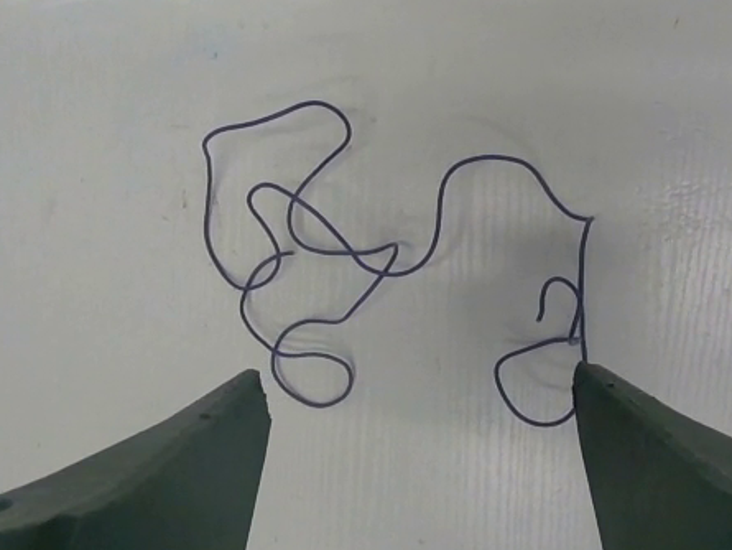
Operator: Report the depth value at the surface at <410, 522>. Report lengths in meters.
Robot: The surface at <410, 522> sits about 0.287 m away.
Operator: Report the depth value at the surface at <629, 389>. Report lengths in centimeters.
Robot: About 11.9 cm.
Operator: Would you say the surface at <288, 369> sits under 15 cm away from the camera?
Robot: No
